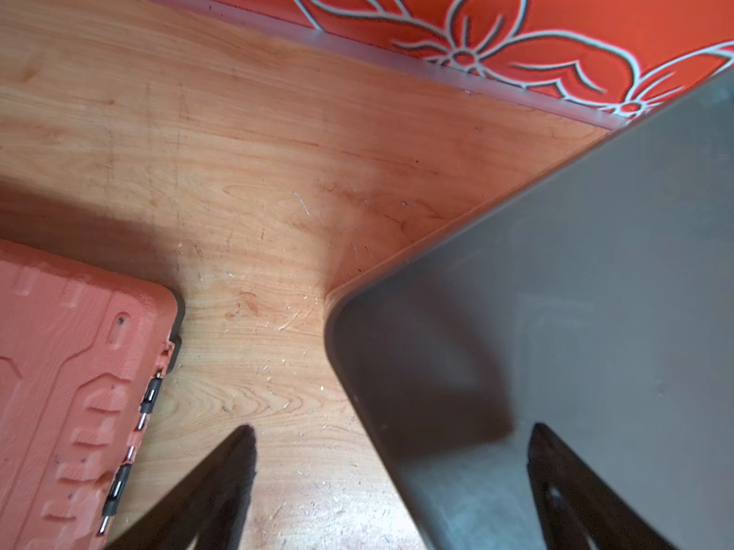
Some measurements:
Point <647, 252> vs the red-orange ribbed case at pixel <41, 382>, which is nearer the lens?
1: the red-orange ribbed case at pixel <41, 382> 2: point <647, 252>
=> 2
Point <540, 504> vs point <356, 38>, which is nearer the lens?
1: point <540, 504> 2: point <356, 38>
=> 1
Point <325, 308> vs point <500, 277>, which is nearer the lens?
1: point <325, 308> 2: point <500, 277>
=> 2
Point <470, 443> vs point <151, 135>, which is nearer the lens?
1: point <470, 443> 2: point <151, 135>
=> 1
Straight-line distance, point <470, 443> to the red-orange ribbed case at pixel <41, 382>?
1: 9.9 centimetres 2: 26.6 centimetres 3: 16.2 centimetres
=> 2
